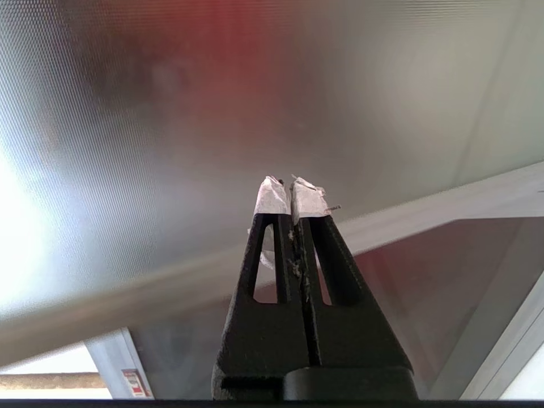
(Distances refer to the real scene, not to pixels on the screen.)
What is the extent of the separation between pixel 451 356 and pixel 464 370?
0.206 ft

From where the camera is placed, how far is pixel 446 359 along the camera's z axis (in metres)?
0.594

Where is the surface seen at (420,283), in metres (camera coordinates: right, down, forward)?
(0.188, 0.102, 0.473)

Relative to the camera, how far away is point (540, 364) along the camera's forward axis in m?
0.566

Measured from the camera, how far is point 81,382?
3.028 ft

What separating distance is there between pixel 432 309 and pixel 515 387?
29.4 centimetres

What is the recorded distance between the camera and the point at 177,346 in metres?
0.510

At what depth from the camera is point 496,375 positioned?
2.032ft

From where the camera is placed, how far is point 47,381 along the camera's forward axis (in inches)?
36.31

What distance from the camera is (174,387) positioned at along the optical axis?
0.576m

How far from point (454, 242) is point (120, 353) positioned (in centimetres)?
46.4

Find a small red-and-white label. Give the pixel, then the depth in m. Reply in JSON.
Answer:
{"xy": [134, 382], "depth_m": 0.558}

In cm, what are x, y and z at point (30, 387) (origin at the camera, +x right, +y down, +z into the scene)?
(-62.9, 47.7, 91.2)

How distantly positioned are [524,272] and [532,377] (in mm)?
244

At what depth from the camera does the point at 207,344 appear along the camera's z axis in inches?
20.21
